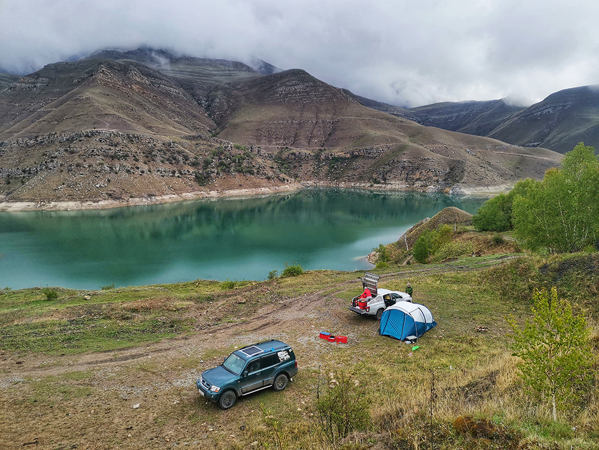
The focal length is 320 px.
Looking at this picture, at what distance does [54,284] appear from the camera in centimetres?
3859

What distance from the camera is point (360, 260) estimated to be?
160 feet

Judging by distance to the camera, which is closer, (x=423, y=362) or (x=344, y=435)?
(x=344, y=435)

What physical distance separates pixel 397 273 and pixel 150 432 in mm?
22689

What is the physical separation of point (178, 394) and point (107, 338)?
6.92 meters

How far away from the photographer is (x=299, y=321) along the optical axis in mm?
17344

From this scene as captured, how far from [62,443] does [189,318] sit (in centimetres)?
963

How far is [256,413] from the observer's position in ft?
31.7

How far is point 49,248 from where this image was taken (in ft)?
179

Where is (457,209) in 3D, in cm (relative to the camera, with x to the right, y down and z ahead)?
(2761, -267, 5684)

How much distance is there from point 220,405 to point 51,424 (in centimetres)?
464

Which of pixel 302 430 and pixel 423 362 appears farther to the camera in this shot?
pixel 423 362

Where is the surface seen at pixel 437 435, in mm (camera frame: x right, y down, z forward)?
(2564, 3910, 6035)

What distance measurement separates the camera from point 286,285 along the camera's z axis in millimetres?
25562

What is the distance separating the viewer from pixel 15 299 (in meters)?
26.4

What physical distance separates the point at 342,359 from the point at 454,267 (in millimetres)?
19020

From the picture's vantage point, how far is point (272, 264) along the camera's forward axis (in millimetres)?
47312

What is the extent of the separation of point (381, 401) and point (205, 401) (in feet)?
18.0

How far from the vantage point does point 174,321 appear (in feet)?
57.3

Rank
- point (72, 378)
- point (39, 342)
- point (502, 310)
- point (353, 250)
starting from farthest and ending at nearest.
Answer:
point (353, 250), point (502, 310), point (39, 342), point (72, 378)

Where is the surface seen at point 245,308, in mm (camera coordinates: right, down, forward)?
(-3255, 5018, 19516)

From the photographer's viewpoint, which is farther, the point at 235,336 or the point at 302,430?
the point at 235,336

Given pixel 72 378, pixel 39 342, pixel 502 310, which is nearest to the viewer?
pixel 72 378
